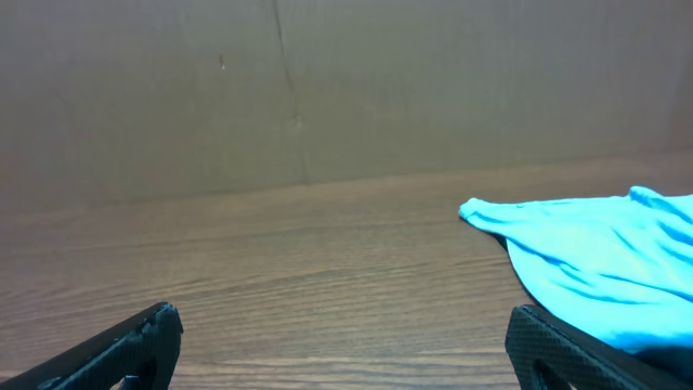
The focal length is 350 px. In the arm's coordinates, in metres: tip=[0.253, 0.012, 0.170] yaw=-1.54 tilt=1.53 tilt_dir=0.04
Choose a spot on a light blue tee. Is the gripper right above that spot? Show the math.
Light blue tee: at (600, 249)
Going straight down, the gripper lands: below the picture
Error right in the picture: about 0.245 m
Error up in the picture: about 0.230 m
Picture right, in the arm's axes = (cos(yaw), sin(yaw)) = (cos(-1.54), sin(-1.54)) = (0.031, -1.000)
Picture up, in the arm's axes = (-sin(yaw), cos(yaw)) = (1.000, 0.031)
Move = error right * picture right + error up * picture up = 0.245 * (0.031, -1.000) + 0.230 * (1.000, 0.031) = (0.238, -0.238) m
Goal = tip + move = (0.253, 0.012) + (0.238, -0.238) = (0.491, -0.226) m
Length of the move = sqrt(0.238^2 + (-0.238)^2) = 0.337 m
Lined up (within 0.02 m)? 0.337 >= 0.02, so no
